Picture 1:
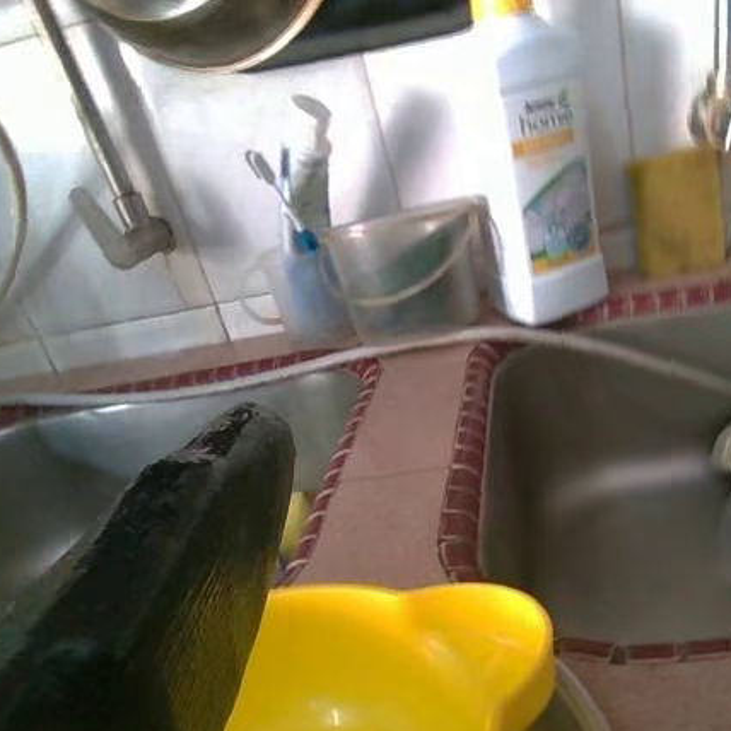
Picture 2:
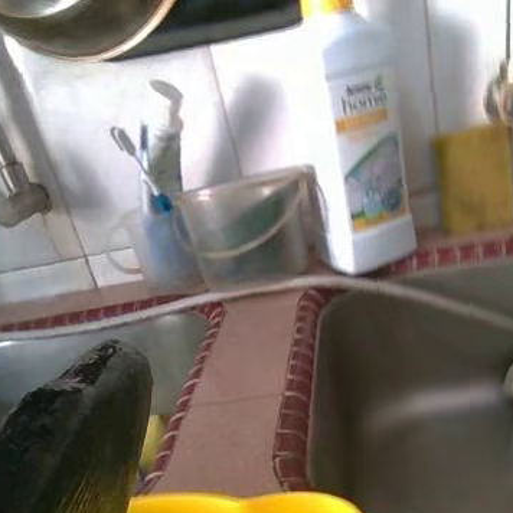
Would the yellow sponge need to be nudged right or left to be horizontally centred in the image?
left
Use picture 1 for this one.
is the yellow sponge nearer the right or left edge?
right
